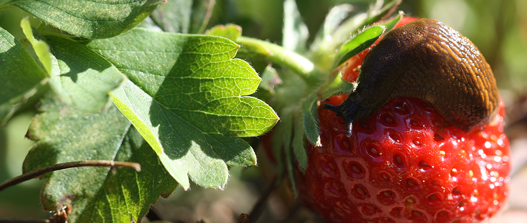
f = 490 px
Question: how wide would u say the strawberry stem near <281, 56> is
Answer: 0.3 cm

Question: Planning a pinch grasp on the green leaf near <188, 100>: how wide is it?
Answer: 2.5 cm

Question: What distance is the green leaf near <188, 100> from the camera at?
Answer: 6.7 cm

